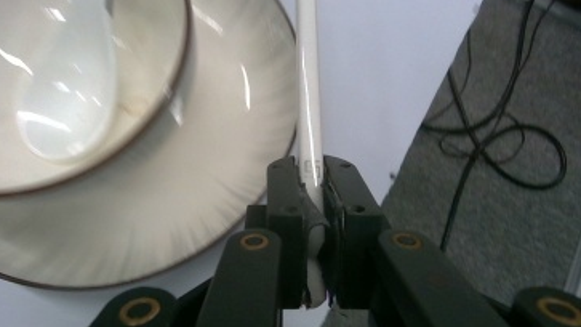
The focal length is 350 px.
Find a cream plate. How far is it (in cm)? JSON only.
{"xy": [92, 233], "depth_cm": 15.6}
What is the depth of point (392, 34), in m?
0.21
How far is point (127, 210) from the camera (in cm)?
16.3
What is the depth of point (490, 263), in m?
0.84
